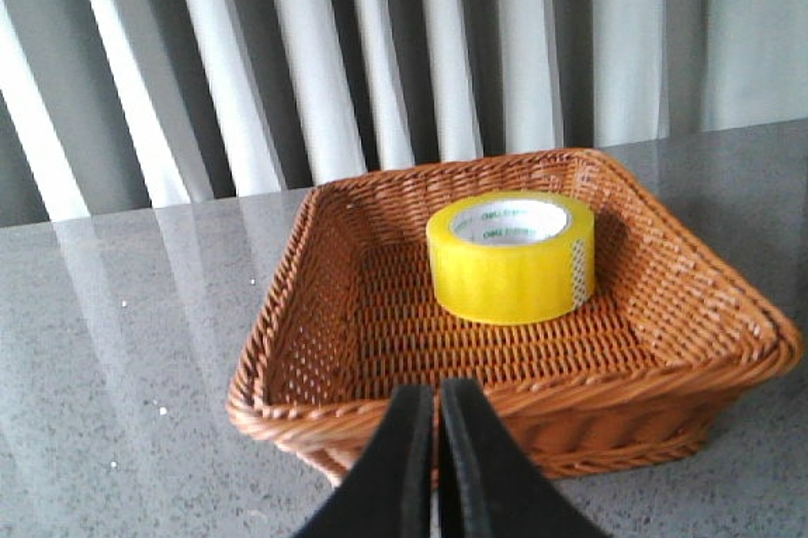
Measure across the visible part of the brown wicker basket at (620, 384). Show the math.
True size ~ 24.2 cm
Edge pixels: (245, 350), (753, 290)
Size in the image = sqrt((753 - 245)**2 + (350 - 290)**2) = 512 px
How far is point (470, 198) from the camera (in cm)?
50.3
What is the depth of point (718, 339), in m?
0.330
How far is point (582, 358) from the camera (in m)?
0.389
